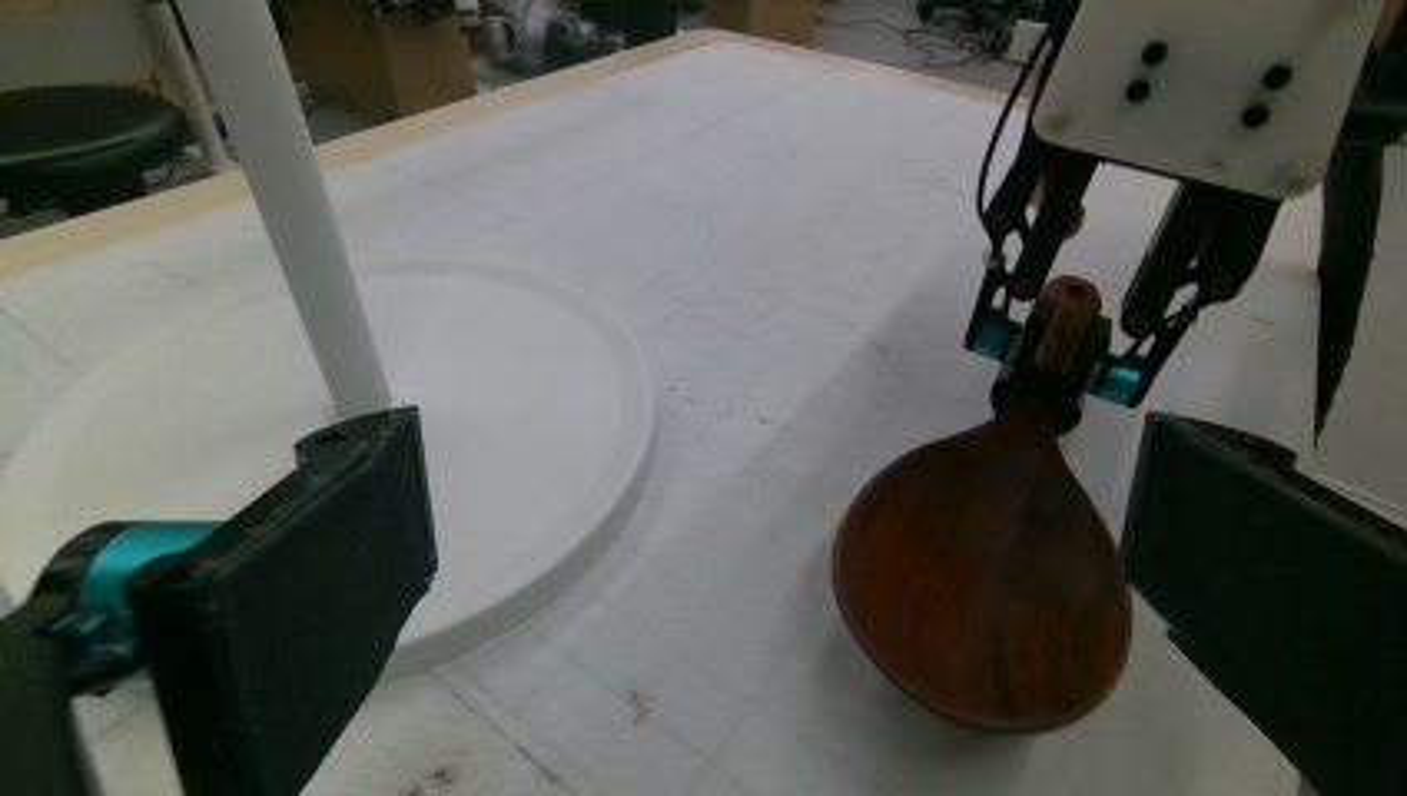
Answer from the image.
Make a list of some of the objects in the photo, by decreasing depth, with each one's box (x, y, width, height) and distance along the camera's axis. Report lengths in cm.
cardboard box: [282, 0, 193, 123]; 205.7 cm
black round stool: [0, 86, 189, 130]; 92.9 cm
white round stand: [0, 262, 654, 415]; 25.8 cm

